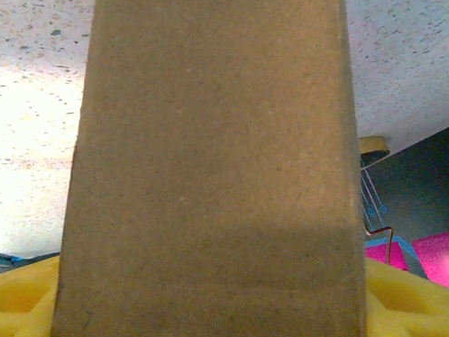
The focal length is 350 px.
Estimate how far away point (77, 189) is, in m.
0.065
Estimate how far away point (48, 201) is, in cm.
37.2
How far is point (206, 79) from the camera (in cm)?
6.8
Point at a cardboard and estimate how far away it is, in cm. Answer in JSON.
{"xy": [213, 228], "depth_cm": 6.2}
